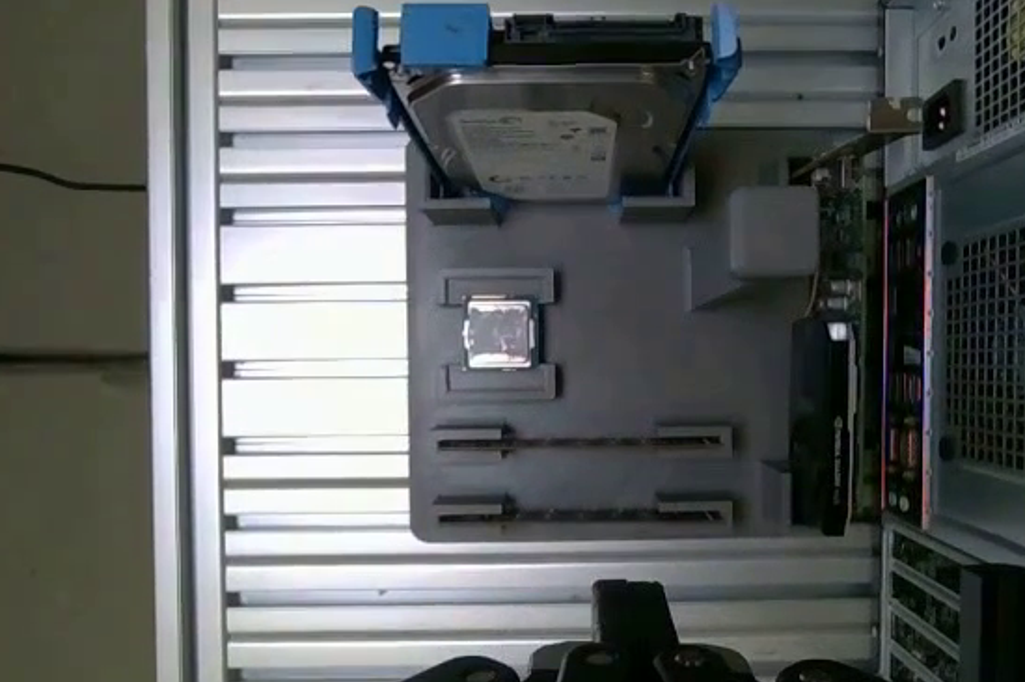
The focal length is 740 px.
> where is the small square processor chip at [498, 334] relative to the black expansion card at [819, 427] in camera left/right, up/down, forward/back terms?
5.5 inches left, 1.7 inches up, 1.9 inches forward
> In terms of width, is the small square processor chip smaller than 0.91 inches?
no
